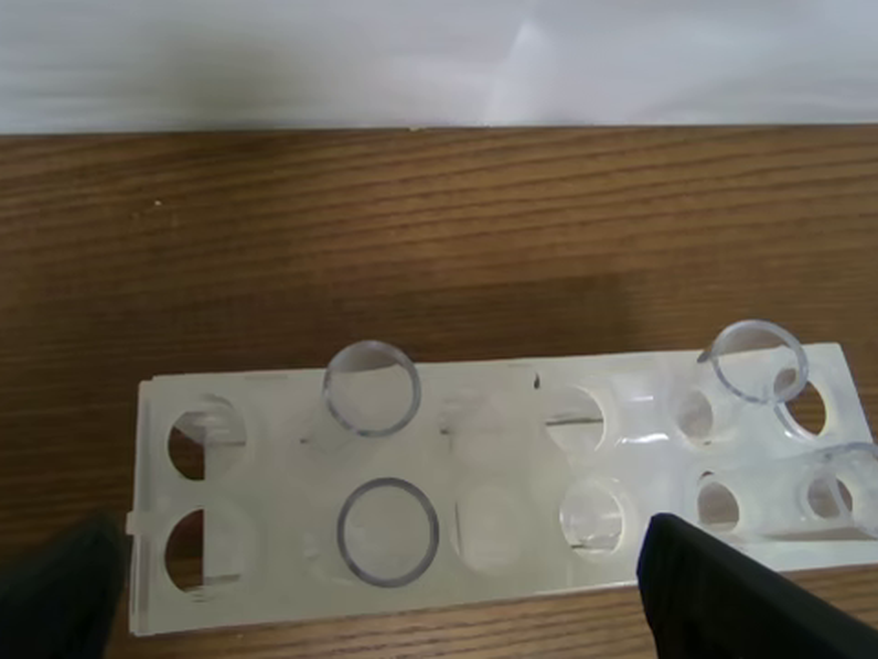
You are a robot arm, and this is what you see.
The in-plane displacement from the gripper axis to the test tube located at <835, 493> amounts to 10.9 centimeters to the right and 2.4 centimeters down.
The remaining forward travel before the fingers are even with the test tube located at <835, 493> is 4.7 centimeters.
